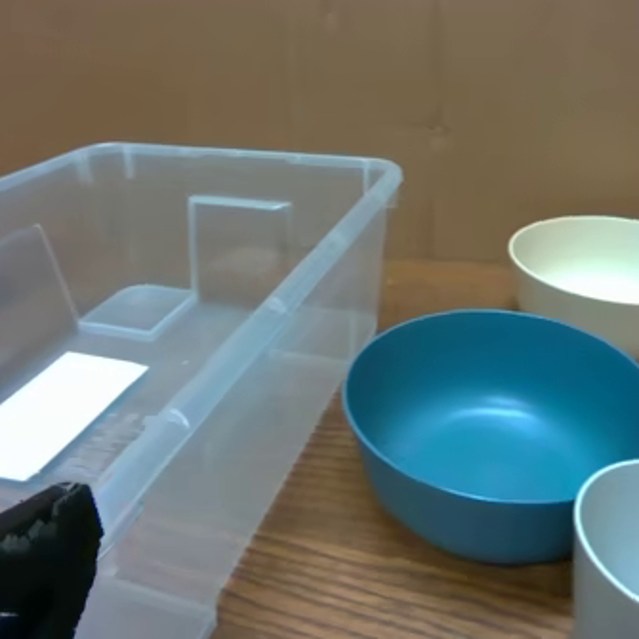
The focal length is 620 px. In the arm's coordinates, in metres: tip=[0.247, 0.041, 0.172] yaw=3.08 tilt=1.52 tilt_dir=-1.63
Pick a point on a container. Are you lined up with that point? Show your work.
Container: at (500, 449)
Spot straight below the gripper: below the picture
Error right in the picture ≈ 0.069 m
Error up in the picture ≈ 0.224 m
Picture right, in the arm's axes = (cos(yaw), sin(yaw)) = (cos(3.08), sin(3.08)) = (-0.998, 0.062)
Picture up, in the arm's axes = (-sin(yaw), cos(yaw)) = (-0.062, -0.998)
Move = error right × picture right + error up × picture up = 0.069 × (-0.998, 0.062) + 0.224 × (-0.062, -0.998) = (-0.083, -0.219) m
Target = tip + move = (0.247, 0.041) + (-0.083, -0.219) = (0.164, -0.178) m
Distance to move = √((-0.083)² + (-0.219)²) = 0.234 m
Lined up (within 0.02 m)? 0.234 ≥ 0.02, so no
